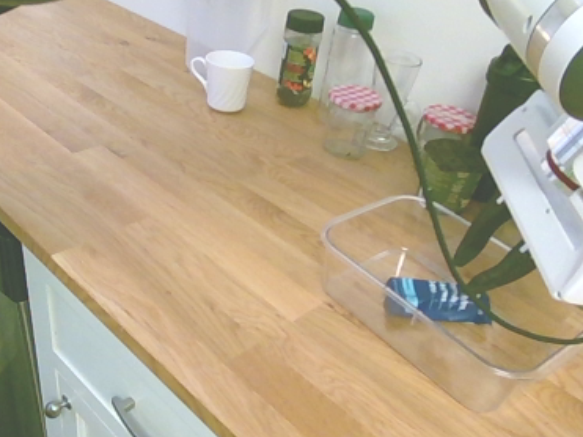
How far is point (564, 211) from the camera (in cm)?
52.0
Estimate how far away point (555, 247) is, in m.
0.519
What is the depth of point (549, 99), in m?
0.573
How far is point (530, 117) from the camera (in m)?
0.572
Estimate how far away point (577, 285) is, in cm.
49.0
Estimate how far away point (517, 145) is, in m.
0.582
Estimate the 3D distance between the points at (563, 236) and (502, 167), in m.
0.110
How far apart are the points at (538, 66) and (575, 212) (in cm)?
14.5
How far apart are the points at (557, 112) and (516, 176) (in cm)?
6.6
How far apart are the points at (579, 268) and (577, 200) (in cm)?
5.7
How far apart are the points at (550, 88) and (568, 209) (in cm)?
13.8
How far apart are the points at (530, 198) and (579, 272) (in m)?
0.094
